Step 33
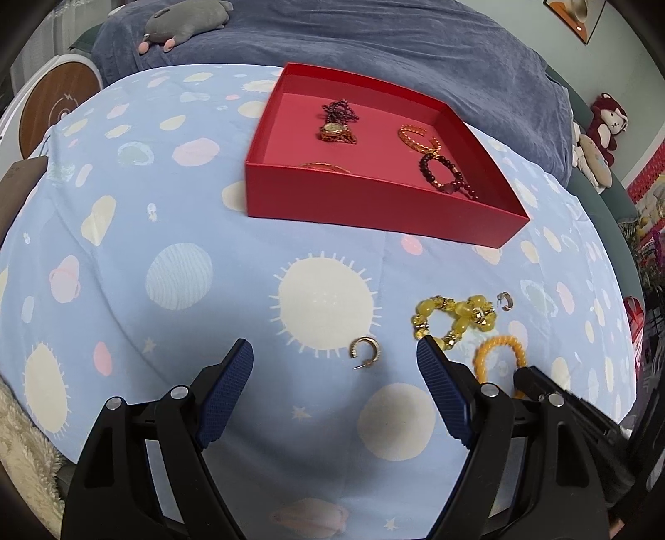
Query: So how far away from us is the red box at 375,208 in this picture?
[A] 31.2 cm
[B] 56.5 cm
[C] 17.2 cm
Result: C
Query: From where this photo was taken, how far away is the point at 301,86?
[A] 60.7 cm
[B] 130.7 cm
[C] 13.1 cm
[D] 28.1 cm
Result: D
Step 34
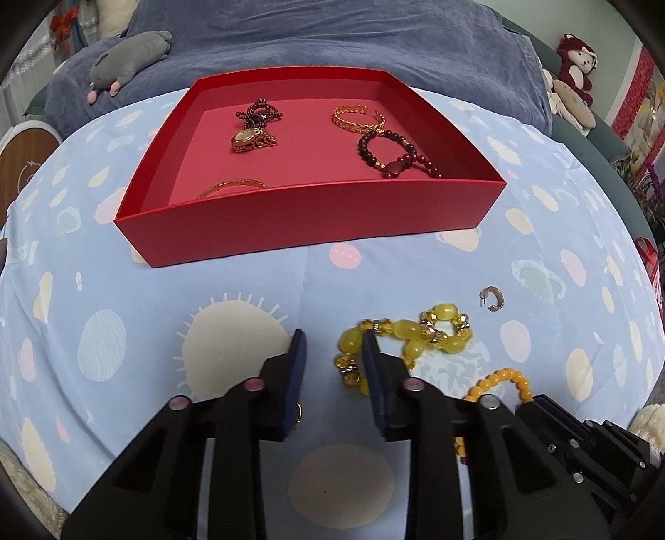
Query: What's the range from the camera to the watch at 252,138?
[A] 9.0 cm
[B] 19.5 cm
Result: B
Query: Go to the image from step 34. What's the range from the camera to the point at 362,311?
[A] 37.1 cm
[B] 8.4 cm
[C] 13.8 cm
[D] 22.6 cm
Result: C
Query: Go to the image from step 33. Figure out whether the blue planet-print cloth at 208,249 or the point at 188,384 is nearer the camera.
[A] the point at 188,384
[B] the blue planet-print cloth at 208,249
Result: A
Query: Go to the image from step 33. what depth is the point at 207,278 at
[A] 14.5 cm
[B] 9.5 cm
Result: A
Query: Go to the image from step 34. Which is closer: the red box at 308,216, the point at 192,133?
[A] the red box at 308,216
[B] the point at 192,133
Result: A
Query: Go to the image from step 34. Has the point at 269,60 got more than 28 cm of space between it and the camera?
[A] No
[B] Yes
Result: B
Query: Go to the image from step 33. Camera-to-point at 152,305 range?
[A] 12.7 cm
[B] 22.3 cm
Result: A
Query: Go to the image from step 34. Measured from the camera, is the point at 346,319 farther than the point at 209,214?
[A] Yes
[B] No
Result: A
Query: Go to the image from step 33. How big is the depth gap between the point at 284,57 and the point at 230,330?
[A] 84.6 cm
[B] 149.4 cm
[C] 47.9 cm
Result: C
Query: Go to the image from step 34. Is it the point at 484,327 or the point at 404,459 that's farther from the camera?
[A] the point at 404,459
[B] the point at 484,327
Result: B
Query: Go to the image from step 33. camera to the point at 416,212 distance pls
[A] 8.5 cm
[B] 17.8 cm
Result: B
